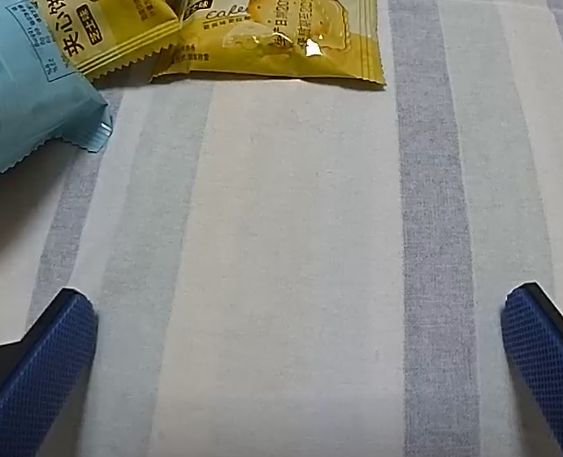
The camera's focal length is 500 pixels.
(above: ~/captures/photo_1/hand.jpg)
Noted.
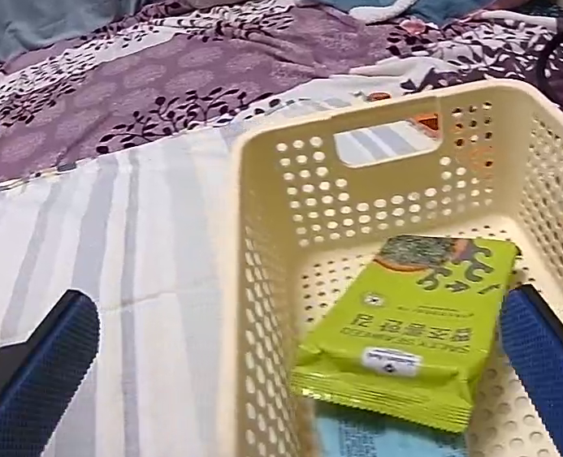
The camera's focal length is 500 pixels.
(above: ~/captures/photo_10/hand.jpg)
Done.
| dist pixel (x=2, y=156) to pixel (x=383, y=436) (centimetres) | 86.8 |
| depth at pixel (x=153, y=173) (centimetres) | 53.7 |
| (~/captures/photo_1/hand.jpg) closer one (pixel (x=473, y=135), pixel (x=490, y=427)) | pixel (x=490, y=427) |
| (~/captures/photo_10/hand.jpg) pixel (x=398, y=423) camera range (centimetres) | 21.5 |
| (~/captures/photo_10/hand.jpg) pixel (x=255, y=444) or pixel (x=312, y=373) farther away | pixel (x=312, y=373) |
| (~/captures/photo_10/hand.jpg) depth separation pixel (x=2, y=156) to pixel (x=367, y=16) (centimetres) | 14.6 |
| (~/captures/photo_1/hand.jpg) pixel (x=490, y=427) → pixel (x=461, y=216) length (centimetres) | 5.3 |
